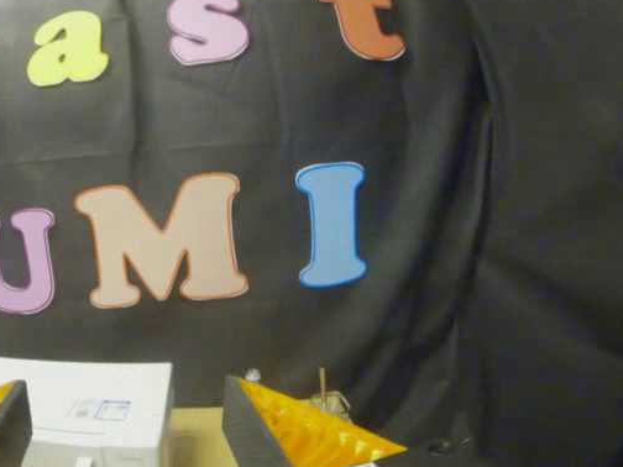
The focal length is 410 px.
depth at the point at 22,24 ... 27.1 in
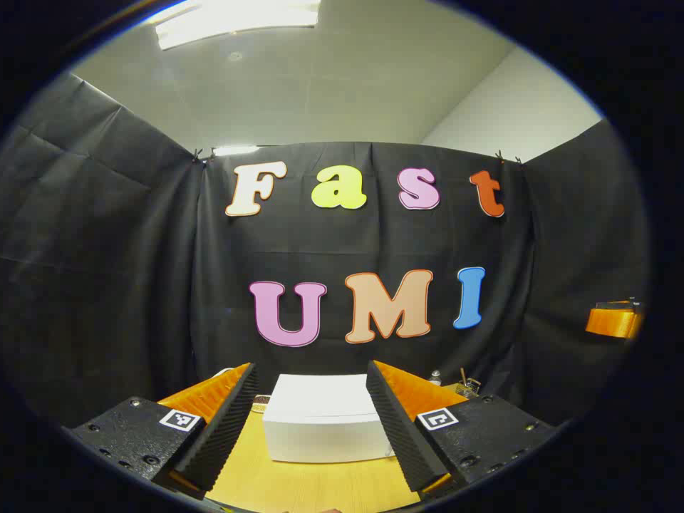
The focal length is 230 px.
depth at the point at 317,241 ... 34.5 in
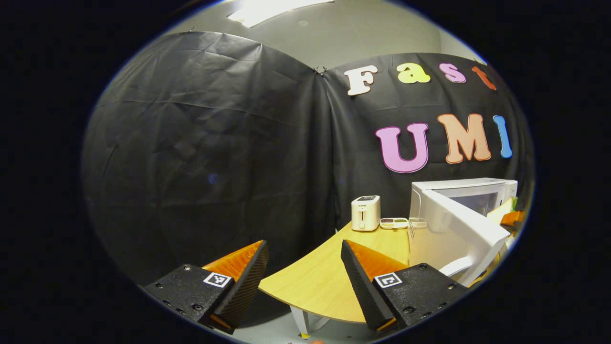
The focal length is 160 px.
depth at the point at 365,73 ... 32.9 in
